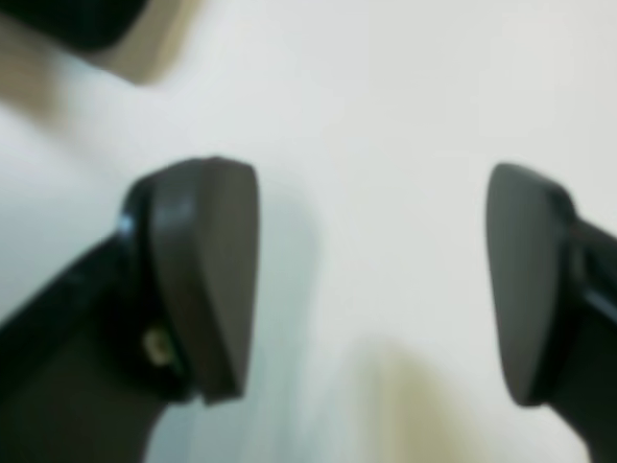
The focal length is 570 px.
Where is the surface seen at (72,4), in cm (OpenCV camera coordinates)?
(-6.6, -6.4, 17.3)

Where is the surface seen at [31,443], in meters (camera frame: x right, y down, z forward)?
(-0.030, 0.023, 0.066)

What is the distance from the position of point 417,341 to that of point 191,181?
10.0 cm

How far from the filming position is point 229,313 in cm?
9.0

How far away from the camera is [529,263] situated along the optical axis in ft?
0.284

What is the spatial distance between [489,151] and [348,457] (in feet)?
0.322

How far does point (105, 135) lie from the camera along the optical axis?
0.564 feet

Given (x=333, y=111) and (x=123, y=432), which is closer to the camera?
(x=123, y=432)

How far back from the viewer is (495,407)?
0.522ft

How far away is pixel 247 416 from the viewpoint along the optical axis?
0.160 m

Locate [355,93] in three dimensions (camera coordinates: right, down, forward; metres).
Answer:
(0.015, -0.041, 0.172)

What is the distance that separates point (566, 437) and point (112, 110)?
0.162 meters

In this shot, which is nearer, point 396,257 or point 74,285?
point 74,285

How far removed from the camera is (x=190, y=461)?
6.26 inches

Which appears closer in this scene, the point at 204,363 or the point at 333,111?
the point at 204,363

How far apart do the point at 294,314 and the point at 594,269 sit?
3.94 inches

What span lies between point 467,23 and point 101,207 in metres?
0.122

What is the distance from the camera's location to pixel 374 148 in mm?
170

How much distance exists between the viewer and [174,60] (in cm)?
17.5

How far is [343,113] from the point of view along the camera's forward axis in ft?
0.562

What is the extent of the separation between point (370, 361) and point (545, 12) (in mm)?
121
